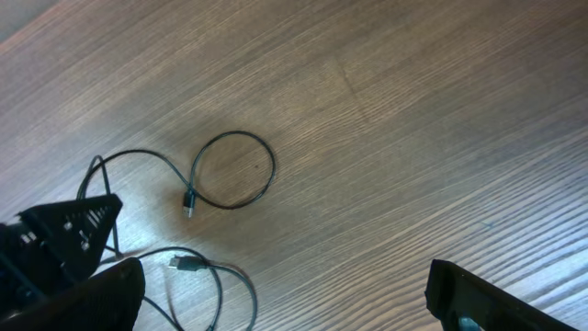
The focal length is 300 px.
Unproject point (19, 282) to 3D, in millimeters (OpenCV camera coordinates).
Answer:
(-182, 79, 198)

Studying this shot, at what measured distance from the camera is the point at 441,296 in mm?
90

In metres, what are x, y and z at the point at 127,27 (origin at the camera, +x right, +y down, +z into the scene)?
(-0.224, -0.188, 0.403)

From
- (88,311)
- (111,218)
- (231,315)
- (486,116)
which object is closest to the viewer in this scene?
(88,311)

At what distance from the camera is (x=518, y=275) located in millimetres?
322

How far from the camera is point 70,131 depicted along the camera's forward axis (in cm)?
40.7

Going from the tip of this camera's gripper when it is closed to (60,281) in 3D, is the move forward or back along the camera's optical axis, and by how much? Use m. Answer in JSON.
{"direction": "forward", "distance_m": 0.117}

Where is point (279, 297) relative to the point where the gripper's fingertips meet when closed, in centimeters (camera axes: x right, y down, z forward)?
(-1.3, 12.4, 26.1)

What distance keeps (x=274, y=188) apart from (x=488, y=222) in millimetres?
245

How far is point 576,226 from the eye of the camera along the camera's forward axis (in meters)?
0.317

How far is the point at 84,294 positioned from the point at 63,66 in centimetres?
47.1

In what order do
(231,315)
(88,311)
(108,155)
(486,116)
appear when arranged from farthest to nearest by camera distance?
(108,155) > (231,315) > (486,116) > (88,311)

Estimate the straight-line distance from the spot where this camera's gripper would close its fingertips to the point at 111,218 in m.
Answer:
0.239

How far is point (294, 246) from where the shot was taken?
1.169 feet

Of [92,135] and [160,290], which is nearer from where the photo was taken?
[160,290]

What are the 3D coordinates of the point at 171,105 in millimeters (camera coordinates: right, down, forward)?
(-156, -78, 388)

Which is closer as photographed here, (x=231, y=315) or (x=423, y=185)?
(x=423, y=185)

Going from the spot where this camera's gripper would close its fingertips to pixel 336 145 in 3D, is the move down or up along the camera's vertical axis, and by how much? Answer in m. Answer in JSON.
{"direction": "up", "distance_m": 0.058}

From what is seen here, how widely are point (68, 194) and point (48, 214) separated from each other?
0.225 metres

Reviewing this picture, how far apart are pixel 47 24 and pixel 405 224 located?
1.821ft

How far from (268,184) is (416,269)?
0.196m

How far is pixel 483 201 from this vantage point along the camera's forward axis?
0.330m

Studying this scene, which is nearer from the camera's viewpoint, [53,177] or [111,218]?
[111,218]

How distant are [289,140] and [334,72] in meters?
0.099

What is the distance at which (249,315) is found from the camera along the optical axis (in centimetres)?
35.9

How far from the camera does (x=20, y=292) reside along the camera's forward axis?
20.1 cm

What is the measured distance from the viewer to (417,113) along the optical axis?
1.132 ft
